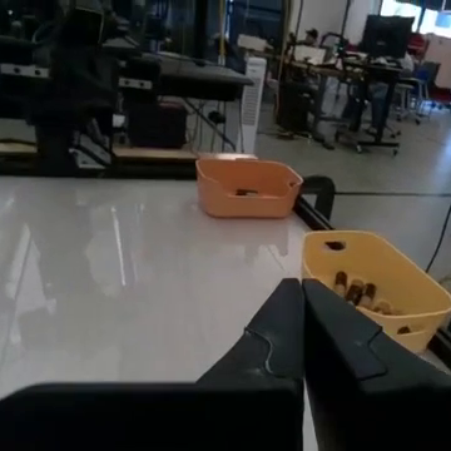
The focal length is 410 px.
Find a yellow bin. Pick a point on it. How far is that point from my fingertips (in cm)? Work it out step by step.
Where the fingertips would meet: pixel (298, 297), depth: about 10.9 cm
Yellow bin: pixel (357, 252), depth: about 47.6 cm
Ahead = object depth - fingertip depth = 47.6 - 10.9 = 36.7 cm
Right of the fingertips: about 10.5 cm
Down from the fingertips: about 1.0 cm
Straight-line distance = sqrt(ahead^2 + right^2 + down^2) = sqrt(36.7^2 + 10.5^2 + 1.0^2) = 38.2 cm
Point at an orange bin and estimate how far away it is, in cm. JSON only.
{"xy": [253, 186], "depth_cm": 67.7}
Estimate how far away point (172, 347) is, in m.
0.347
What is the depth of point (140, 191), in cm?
64.4
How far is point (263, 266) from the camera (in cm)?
49.2
